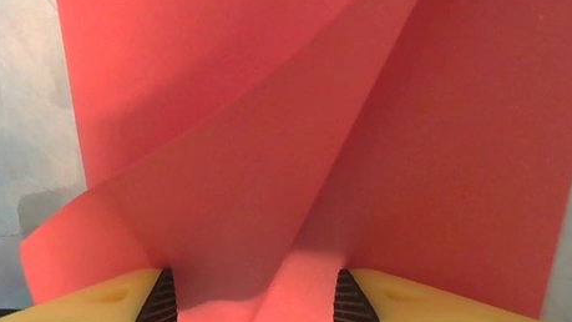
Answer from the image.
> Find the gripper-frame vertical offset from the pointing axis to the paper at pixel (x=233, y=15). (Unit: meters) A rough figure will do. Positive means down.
-0.05
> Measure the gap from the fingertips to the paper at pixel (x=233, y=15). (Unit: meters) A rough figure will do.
0.05
